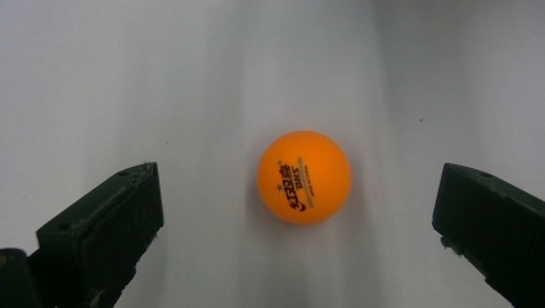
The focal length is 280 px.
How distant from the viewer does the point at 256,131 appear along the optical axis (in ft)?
0.512

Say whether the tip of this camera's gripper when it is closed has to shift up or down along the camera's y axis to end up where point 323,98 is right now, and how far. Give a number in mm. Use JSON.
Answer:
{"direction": "up", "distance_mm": 39}

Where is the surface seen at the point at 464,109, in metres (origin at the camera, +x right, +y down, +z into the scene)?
(0.099, -0.023, 0.143)

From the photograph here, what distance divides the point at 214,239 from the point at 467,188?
0.380 ft

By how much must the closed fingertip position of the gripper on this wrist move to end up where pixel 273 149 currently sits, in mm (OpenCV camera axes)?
(-9, -9, 2)

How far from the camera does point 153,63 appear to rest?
174 mm

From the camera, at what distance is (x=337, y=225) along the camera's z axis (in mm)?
139

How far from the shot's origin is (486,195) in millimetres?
64

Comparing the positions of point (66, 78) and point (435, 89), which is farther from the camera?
point (66, 78)

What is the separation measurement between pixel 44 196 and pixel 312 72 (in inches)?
6.88

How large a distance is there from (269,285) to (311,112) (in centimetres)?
9.2

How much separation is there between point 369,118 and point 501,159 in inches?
2.59

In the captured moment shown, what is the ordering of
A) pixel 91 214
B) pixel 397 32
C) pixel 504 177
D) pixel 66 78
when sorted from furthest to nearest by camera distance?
pixel 66 78, pixel 397 32, pixel 504 177, pixel 91 214

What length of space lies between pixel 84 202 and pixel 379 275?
12.4 cm

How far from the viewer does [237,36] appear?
17.0 centimetres

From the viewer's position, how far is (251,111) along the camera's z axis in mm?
159

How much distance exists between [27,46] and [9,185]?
3.75 inches

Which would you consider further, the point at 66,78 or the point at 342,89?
the point at 66,78

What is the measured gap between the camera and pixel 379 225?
136 millimetres

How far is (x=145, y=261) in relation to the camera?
0.486 ft

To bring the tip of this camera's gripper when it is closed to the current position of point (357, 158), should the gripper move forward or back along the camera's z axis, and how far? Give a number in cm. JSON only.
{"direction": "forward", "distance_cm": 3.1}

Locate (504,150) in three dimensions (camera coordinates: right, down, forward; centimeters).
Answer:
(11.4, -0.2, 13.6)

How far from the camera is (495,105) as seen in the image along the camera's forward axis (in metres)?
0.142

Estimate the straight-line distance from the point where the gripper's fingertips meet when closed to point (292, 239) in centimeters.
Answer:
4.4

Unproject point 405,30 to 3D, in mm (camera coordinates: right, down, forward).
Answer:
(75, -70, 157)

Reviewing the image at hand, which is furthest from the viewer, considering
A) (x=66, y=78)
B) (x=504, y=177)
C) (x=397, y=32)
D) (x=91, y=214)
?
(x=66, y=78)
